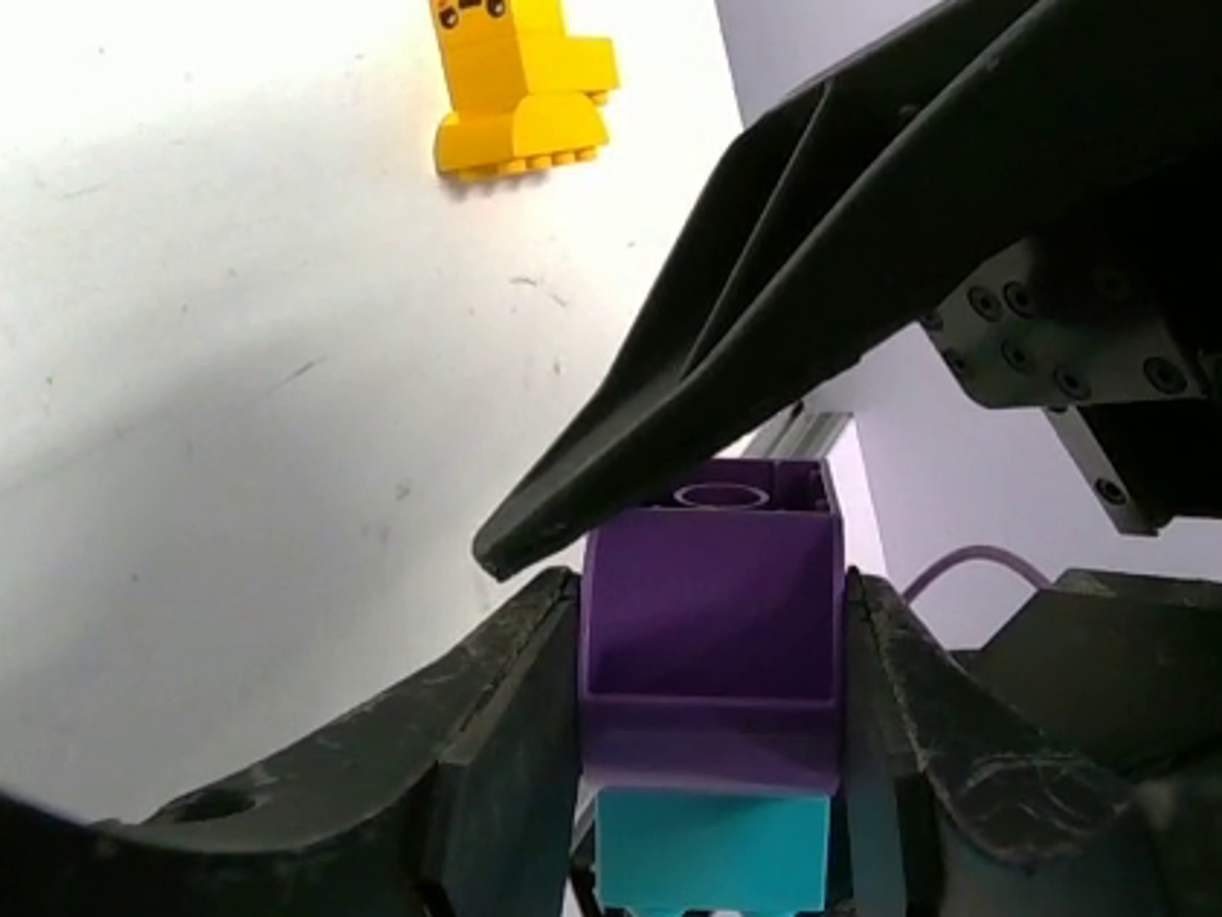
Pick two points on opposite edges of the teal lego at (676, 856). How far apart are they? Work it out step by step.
Physical size ≈ 3.1 cm
Edges: (595, 854), (824, 860)
Size in the image = √((824 − 595)² + (860 − 854)²) = 229 px
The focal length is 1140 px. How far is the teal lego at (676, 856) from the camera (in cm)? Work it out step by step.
Distance from the camera = focal length × physical size ÷ size in the image = 1140 × 3.1 ÷ 229 = 15.4 cm
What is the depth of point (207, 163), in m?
0.293
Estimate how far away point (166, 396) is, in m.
0.281
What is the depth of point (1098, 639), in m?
0.172
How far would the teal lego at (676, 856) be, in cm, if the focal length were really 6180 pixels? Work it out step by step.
Distance from the camera = focal length × physical size ÷ size in the image = 6180 × 3.1 ÷ 229 = 83.7 cm
